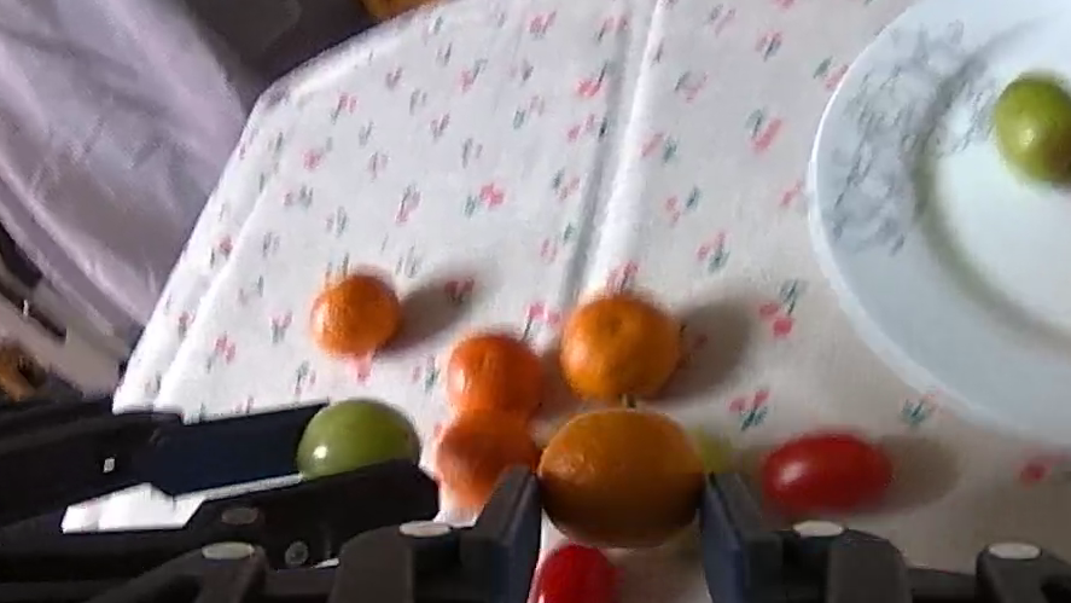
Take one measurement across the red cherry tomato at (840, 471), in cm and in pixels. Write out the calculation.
Physical span ≈ 3.1 cm
Endpoints: (761, 475), (891, 469)
Span in the image = √((891 − 761)² + (475 − 469)²) = 130 px
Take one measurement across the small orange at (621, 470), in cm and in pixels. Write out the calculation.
Physical span ≈ 2.3 cm
Endpoints: (621, 409), (621, 546)
Span in the image = 546 − 409 = 137 px
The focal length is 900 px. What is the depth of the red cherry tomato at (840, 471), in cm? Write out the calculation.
Distance from the camera = focal length × physical span ÷ span in the image = 900 × 3.1 ÷ 130 = 21.5 cm
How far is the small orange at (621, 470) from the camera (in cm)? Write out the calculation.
Distance from the camera = focal length × physical span ÷ span in the image = 900 × 2.3 ÷ 137 = 15.1 cm
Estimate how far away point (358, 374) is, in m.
0.313
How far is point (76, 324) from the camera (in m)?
0.827
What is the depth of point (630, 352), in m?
0.242
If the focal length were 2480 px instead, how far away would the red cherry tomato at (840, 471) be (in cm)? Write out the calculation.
Distance from the camera = focal length × physical span ÷ span in the image = 2480 × 3.1 ÷ 130 = 59.1 cm
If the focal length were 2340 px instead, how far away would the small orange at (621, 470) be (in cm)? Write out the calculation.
Distance from the camera = focal length × physical span ÷ span in the image = 2340 × 2.3 ÷ 137 = 39.3 cm
